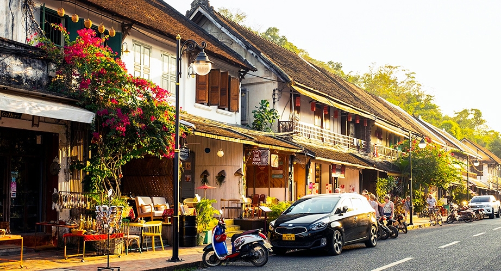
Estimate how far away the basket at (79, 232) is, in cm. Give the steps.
Endpoints: (70, 230), (85, 231)
Physical span ≈ 32.8 cm
Apparent span = √((85 − 70)² + (231 − 230)²) = 15 px
Focal length ≈ 580 px
Distance = focal length × physical span ÷ apparent span = 580 × 32.8 ÷ 15 = 1268.3 cm
